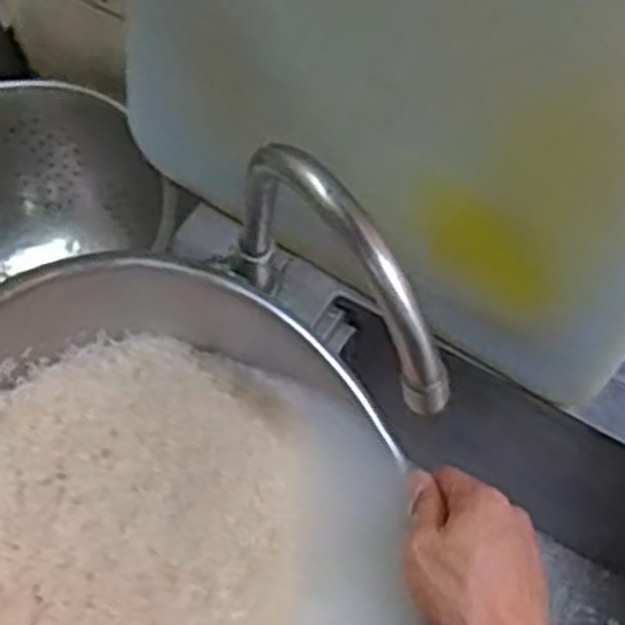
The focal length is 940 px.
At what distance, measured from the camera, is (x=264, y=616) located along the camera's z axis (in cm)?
51.5

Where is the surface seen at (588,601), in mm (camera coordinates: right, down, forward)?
(234, 247, 813)

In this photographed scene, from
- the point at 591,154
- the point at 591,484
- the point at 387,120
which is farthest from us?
the point at 591,484

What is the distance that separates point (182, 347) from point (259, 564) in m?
0.138

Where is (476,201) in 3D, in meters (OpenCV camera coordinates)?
(0.097, -0.066, 0.566)

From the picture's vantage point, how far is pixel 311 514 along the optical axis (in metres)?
0.547

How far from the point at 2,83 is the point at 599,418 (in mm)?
578

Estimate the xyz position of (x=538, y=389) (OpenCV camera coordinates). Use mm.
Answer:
(150, 52, 637)

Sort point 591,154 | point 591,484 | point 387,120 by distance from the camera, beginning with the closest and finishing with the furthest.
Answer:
point 591,154 → point 387,120 → point 591,484

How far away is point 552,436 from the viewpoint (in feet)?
2.688

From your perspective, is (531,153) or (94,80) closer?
(531,153)

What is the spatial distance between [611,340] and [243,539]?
25.2 centimetres

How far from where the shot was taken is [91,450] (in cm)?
51.3

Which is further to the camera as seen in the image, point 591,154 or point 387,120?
point 387,120

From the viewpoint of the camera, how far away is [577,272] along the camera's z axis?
1.826 ft

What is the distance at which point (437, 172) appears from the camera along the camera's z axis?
0.567 metres

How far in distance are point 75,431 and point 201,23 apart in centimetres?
27.2

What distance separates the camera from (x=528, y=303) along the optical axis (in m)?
0.585

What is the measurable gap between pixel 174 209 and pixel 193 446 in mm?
245

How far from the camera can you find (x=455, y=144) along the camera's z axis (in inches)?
21.70

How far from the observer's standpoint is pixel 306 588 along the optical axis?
52.8 cm

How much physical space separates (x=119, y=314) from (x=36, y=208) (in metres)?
0.365

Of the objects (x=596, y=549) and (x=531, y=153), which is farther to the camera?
(x=596, y=549)
